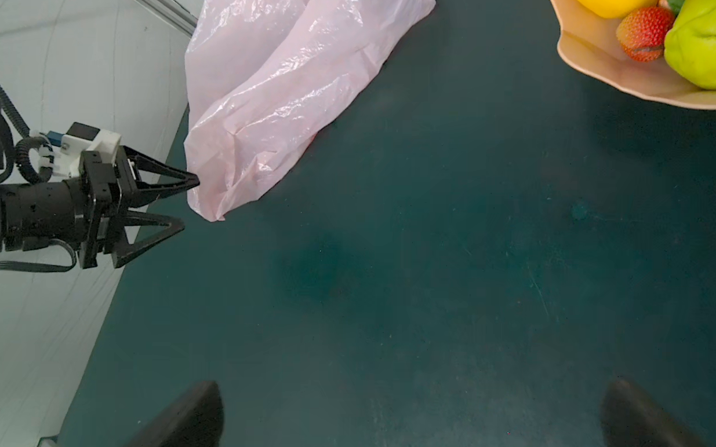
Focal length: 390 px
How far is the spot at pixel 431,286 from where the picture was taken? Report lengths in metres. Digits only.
0.353
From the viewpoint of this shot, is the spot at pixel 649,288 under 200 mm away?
No.
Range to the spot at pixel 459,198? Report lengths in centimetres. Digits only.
36.0
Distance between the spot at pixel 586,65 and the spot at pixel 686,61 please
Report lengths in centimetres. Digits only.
5.9
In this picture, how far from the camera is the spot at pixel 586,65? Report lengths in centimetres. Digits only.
25.1
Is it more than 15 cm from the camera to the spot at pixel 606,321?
Yes.
